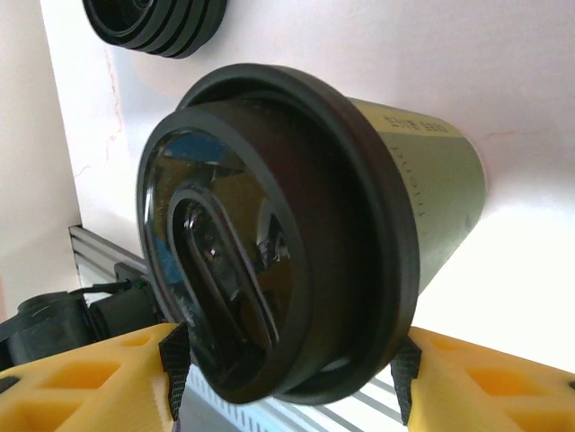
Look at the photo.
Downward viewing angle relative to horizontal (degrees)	44
